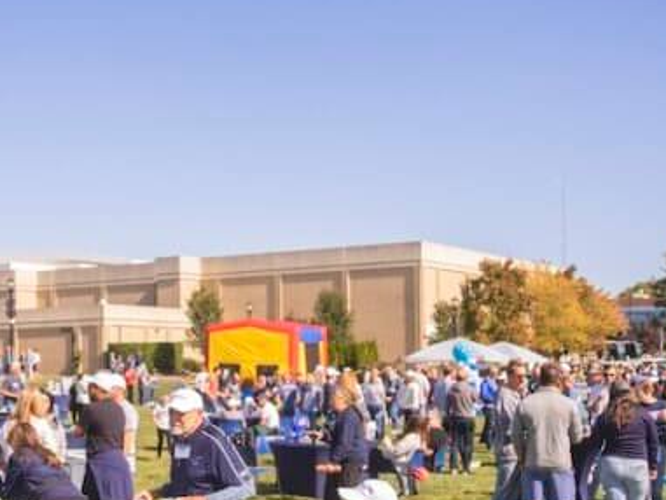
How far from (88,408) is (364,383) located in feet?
60.7

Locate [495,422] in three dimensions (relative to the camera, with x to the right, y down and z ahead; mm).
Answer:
(2225, 2388, 14427)

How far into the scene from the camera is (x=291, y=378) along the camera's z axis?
29678mm

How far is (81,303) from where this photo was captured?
249 feet

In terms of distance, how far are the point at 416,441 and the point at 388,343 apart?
193 feet

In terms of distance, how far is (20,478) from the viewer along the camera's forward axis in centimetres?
759

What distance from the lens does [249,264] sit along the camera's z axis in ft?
261

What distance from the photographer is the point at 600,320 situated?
201 ft

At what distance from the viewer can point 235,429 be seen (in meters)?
19.9

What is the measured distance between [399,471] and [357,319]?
2370 inches

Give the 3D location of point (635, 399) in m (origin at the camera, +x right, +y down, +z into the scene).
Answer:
(2.85, 1.43, 10.03)

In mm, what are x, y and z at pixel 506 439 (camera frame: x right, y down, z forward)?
(1890, 2095, 11491)

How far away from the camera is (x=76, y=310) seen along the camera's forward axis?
7369 centimetres

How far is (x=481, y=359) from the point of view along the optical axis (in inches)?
1130

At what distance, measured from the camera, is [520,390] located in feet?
41.0

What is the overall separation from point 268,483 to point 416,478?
2557 millimetres
